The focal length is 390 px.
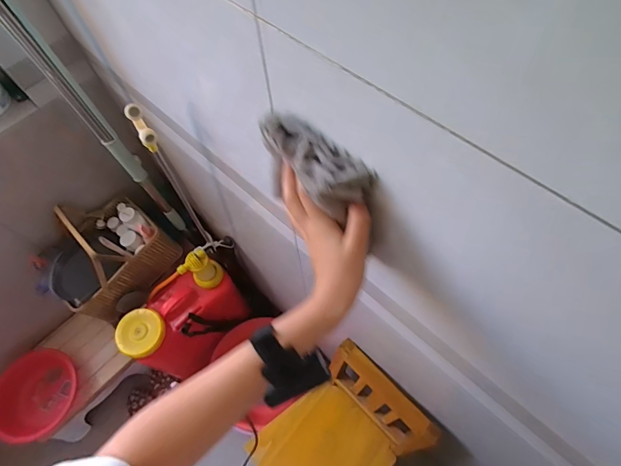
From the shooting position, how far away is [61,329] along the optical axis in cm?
130.3

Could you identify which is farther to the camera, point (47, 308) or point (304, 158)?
point (47, 308)

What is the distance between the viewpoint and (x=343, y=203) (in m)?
0.348

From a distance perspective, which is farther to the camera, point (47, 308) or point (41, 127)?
point (47, 308)

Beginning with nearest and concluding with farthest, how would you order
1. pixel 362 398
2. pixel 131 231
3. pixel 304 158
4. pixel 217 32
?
pixel 304 158, pixel 217 32, pixel 362 398, pixel 131 231

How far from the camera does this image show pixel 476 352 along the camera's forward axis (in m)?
0.951

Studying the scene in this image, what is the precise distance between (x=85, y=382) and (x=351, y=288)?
3.912 ft

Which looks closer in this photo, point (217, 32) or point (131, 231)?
point (217, 32)

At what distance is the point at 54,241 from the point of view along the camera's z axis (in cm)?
108.5

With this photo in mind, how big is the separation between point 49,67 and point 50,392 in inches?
37.17

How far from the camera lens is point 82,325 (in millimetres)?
1307

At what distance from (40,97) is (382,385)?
96.6 centimetres

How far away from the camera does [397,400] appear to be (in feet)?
2.619

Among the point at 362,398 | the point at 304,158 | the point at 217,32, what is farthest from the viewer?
the point at 362,398

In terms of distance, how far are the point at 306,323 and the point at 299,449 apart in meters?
0.801

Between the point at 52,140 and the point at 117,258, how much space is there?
0.322m

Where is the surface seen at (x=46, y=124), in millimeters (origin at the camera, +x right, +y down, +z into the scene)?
(-614, -253, 898)

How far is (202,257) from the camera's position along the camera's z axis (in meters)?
1.016

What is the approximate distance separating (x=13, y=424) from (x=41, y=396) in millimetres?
99

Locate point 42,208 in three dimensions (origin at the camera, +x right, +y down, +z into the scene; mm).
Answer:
(-706, -64, 1017)

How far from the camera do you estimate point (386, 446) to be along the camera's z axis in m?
0.974

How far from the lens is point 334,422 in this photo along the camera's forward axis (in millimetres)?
1012

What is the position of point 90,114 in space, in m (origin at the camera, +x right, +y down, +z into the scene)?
(-0.460, -0.247, 0.807)
